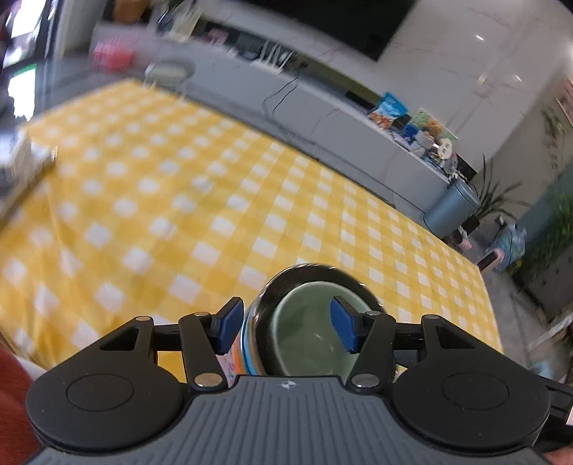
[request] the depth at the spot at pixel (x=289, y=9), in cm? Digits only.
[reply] 123.4
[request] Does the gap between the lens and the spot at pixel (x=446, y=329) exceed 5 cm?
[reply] yes
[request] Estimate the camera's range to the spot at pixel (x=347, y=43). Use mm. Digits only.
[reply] 1330
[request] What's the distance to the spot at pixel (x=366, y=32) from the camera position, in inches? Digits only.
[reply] 49.0
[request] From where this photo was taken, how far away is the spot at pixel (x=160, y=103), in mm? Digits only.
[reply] 490
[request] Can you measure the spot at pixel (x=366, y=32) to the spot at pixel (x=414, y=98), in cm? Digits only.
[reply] 57.2
